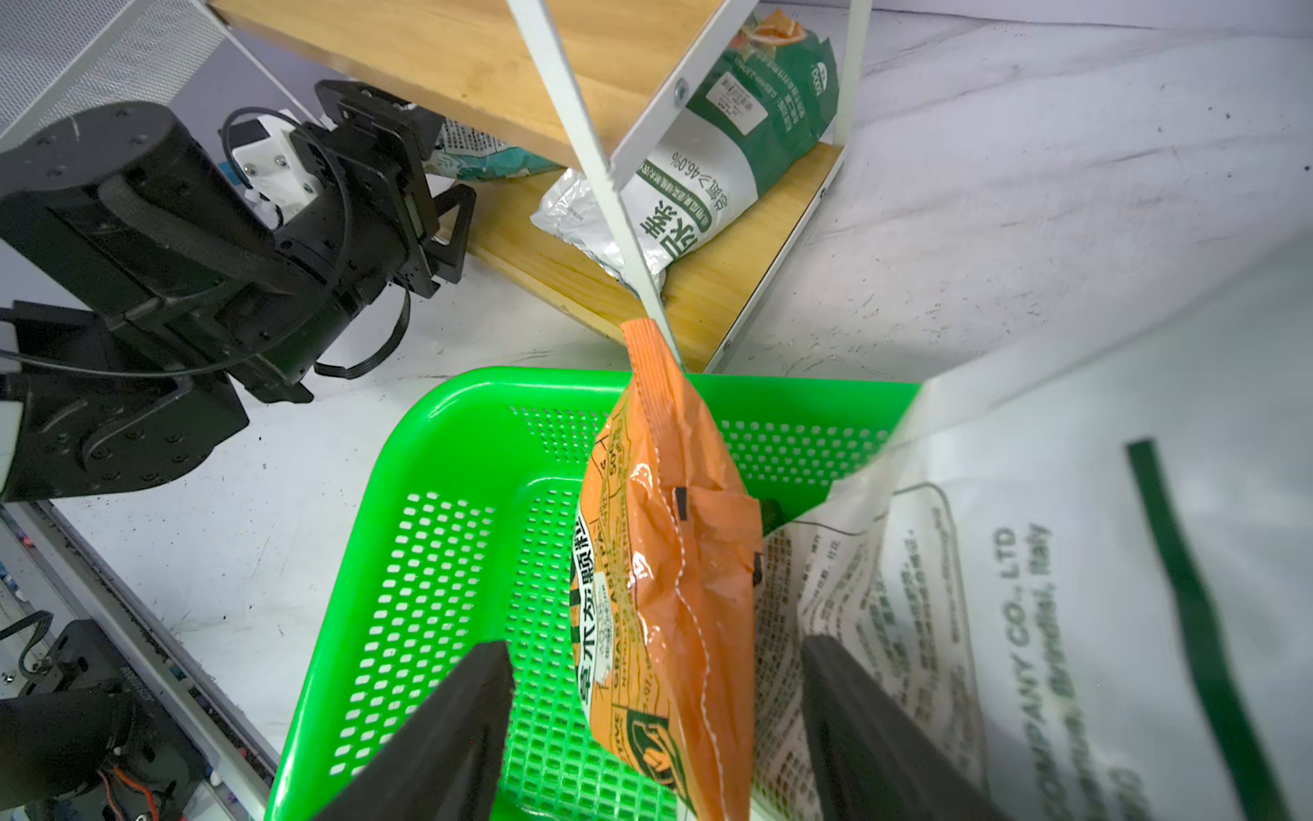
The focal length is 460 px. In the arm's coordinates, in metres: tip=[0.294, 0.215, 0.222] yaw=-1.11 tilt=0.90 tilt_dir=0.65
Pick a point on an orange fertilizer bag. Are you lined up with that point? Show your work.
Orange fertilizer bag: pixel (669, 555)
Where the gripper would land if lowered vertically: (683, 652)
Gap right in the image ≈ -0.004 m
Gap up in the image ≈ 0.025 m
Image right, in the arm's axes = (cos(yaw), sin(yaw)) = (cos(-1.11), sin(-1.11)) = (0.445, -0.896)
Image up, in the arm's axes = (-sin(yaw), cos(yaw)) = (0.896, 0.445)
Move = gap right · image right + gap up · image up = -0.004 · (0.445, -0.896) + 0.025 · (0.896, 0.445) = (0.021, 0.015) m
Target = tip + move = (0.294, 0.215) + (0.021, 0.015) = (0.315, 0.230) m
Distance to move = √(0.021² + 0.015²) = 0.026 m
Lined up (within 0.02 m)? 0.026 ≥ 0.02, so no
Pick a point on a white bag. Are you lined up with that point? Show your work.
White bag: pixel (1065, 605)
Where the gripper would land if lowered vertically: (683, 652)
Gap right in the image ≈ 0.064 m
Gap up in the image ≈ 0.010 m
Image right, in the arm's axes = (cos(yaw), sin(yaw)) = (cos(-1.11), sin(-1.11)) = (0.445, -0.896)
Image up, in the arm's axes = (-sin(yaw), cos(yaw)) = (0.896, 0.445)
Move = gap right · image right + gap up · image up = 0.064 · (0.445, -0.896) + 0.010 · (0.896, 0.445) = (0.037, -0.053) m
Target = tip + move = (0.294, 0.215) + (0.037, -0.053) = (0.331, 0.162) m
Distance to move = √(0.037² + (-0.053)²) = 0.065 m
Lined up (within 0.02 m)? 0.065 ≥ 0.02, so no
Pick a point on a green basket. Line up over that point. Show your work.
Green basket: pixel (441, 568)
Where the gripper would land if lowered vertically: (683, 652)
Gap right in the image ≈ -0.167 m
Gap up in the image ≈ 0.034 m
Image right, in the arm's axes = (cos(yaw), sin(yaw)) = (cos(-1.11), sin(-1.11)) = (0.445, -0.896)
Image up, in the arm's axes = (-sin(yaw), cos(yaw)) = (0.896, 0.445)
Move = gap right · image right + gap up · image up = -0.167 · (0.445, -0.896) + 0.034 · (0.896, 0.445) = (-0.044, 0.165) m
Target = tip + move = (0.294, 0.215) + (-0.044, 0.165) = (0.250, 0.380) m
Distance to move = √((-0.044)² + 0.165²) = 0.171 m
Lined up before moving (within 0.02 m)? 0.171 ≥ 0.02, so no
